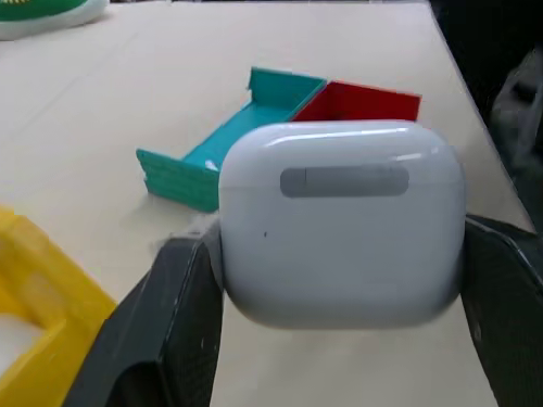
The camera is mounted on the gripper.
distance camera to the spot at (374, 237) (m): 0.085
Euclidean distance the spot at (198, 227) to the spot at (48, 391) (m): 0.102
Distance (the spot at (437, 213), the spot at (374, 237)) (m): 0.013
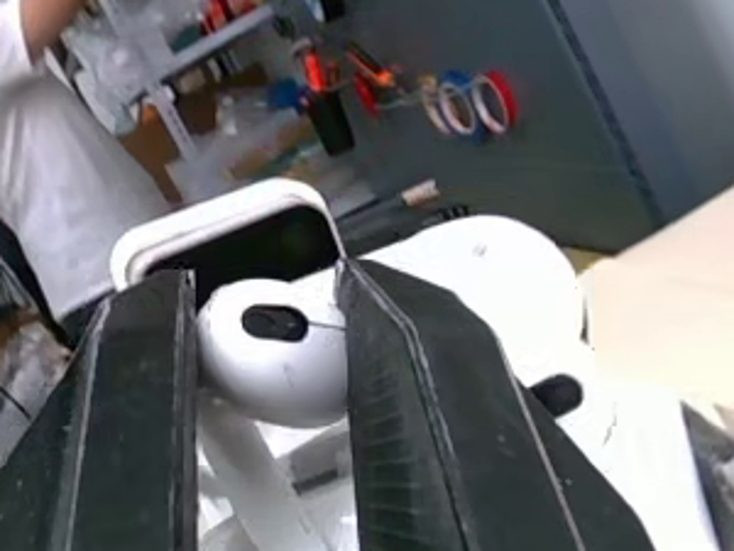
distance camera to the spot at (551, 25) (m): 0.973
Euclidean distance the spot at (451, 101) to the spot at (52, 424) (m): 1.202
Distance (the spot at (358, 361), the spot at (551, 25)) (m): 0.934
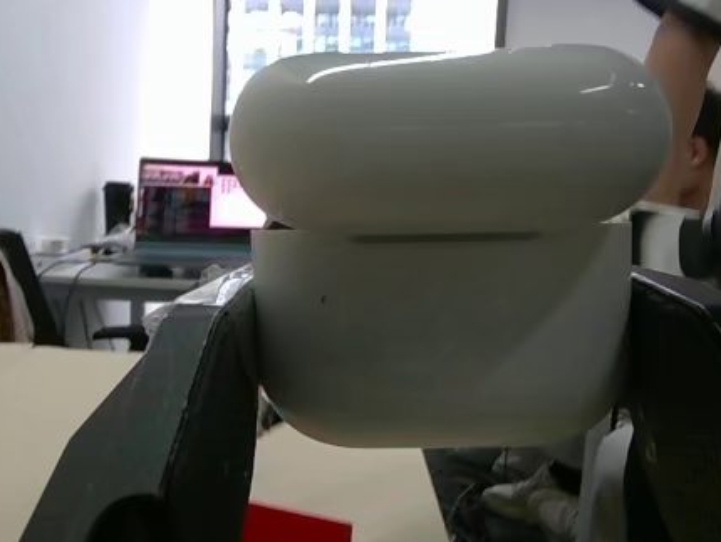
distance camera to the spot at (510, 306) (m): 0.087
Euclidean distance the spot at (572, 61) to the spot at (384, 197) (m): 0.027
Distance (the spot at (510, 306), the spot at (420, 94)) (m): 0.030
